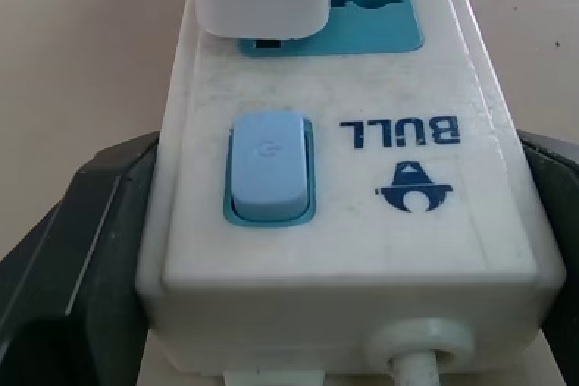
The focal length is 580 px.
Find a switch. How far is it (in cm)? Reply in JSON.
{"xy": [268, 141], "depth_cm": 8.9}
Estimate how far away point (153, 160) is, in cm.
9.3
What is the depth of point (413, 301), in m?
0.078
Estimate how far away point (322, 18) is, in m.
0.104
